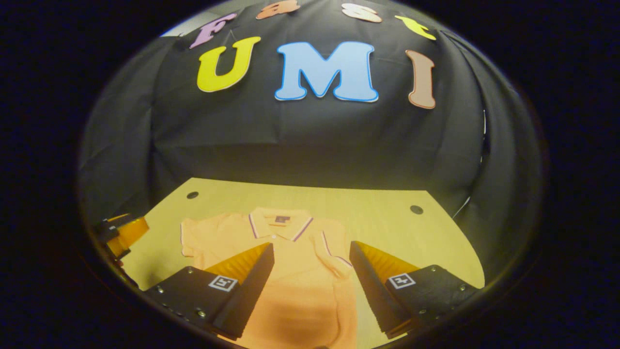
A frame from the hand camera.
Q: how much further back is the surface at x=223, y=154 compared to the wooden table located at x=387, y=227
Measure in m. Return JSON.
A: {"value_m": 0.243}
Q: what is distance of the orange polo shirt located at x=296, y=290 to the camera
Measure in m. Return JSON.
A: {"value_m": 0.191}
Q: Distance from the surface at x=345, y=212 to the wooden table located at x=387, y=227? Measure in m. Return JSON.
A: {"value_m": 0.118}
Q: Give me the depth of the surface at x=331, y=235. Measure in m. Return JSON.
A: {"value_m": 0.301}
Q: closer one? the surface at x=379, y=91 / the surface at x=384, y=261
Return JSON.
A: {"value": "surface at x=384, y=261"}
